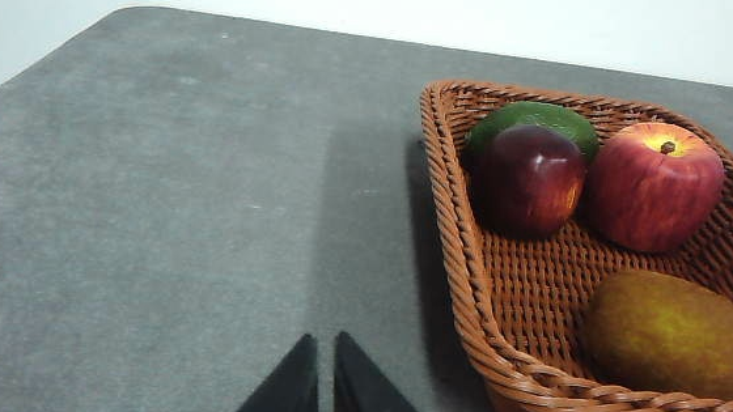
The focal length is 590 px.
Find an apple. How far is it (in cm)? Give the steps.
Location: (655, 178)
Endpoints: (612, 241), (690, 131)
Size in the image = sqrt((690 - 612)^2 + (241 - 131)^2) = 135 px
Actual size ≈ 8.0 cm
Distance = focal length * actual size / size in the image = 590 * 8.0 / 135 = 35.0 cm
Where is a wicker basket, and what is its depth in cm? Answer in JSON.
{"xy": [521, 293], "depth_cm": 32.4}
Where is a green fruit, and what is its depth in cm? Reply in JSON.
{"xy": [659, 332], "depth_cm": 24.7}
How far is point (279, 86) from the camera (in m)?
0.543
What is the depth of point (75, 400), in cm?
23.8
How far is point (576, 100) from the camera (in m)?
0.434
